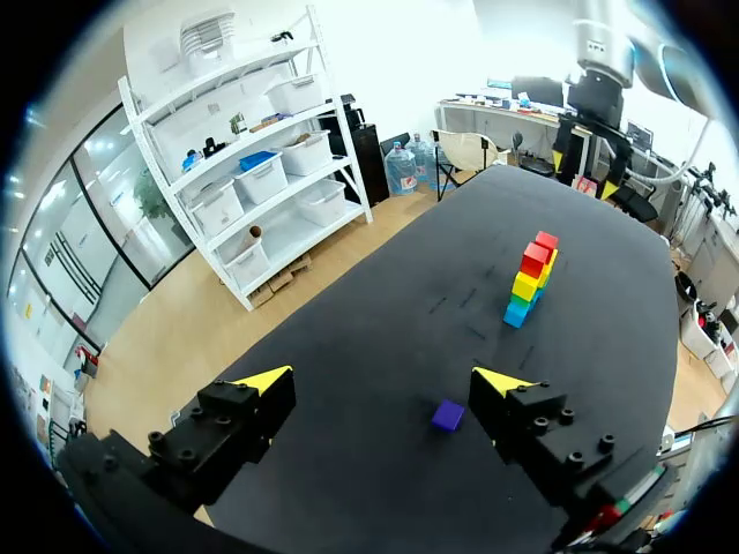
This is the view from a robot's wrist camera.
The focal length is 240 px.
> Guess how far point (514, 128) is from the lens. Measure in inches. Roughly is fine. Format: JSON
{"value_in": 85}
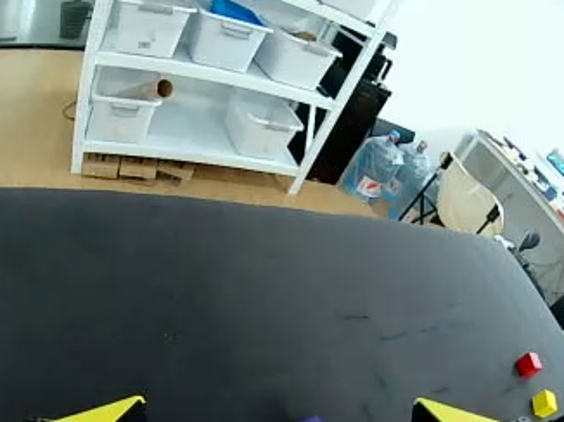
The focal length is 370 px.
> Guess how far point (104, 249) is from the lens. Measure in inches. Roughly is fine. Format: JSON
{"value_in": 13}
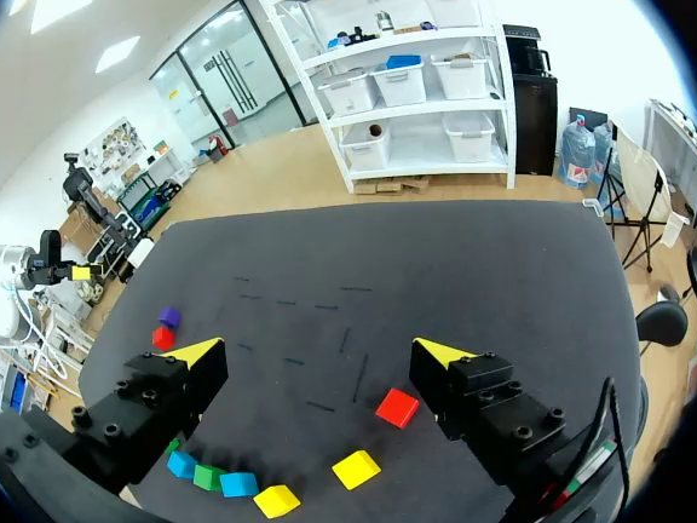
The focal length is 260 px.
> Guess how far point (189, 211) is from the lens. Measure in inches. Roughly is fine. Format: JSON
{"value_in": 107}
